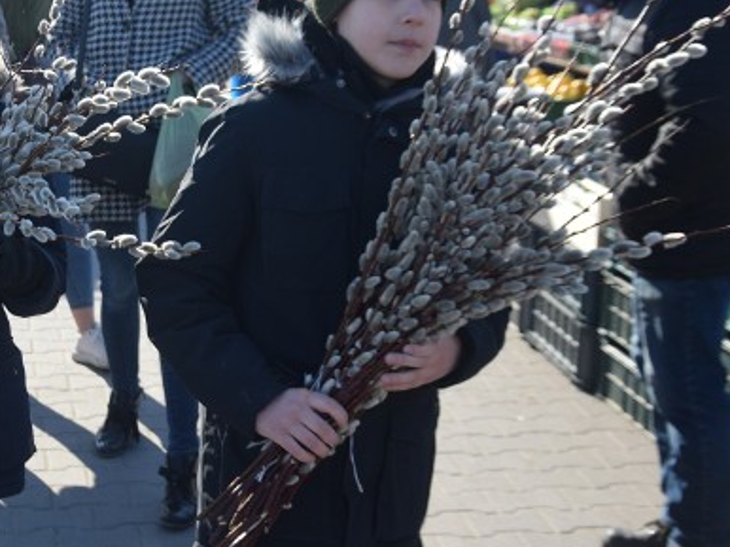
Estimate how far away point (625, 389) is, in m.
4.98
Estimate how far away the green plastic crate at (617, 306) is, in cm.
496.1
